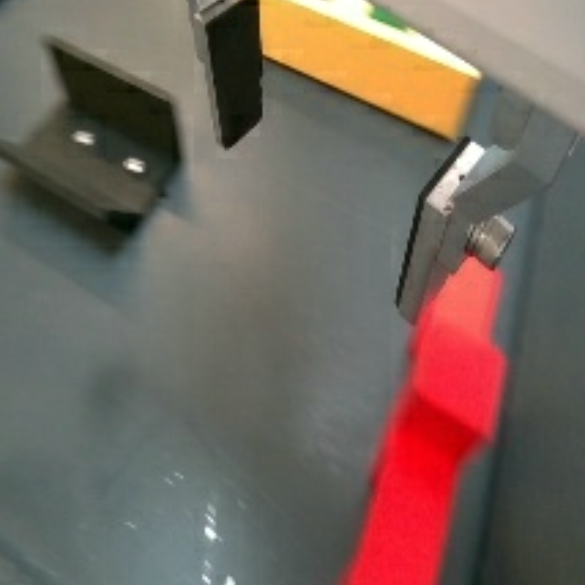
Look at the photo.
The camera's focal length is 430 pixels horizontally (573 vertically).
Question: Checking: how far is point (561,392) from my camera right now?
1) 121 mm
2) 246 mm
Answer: 2) 246 mm

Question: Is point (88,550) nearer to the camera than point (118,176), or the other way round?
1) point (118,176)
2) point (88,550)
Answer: 2) point (88,550)

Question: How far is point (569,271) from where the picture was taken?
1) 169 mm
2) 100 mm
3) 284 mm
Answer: 3) 284 mm

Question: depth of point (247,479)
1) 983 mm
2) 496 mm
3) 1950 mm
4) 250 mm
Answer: 4) 250 mm

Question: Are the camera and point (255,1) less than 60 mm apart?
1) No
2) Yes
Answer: 1) No

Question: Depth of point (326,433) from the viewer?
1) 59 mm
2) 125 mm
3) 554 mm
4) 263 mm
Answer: 4) 263 mm

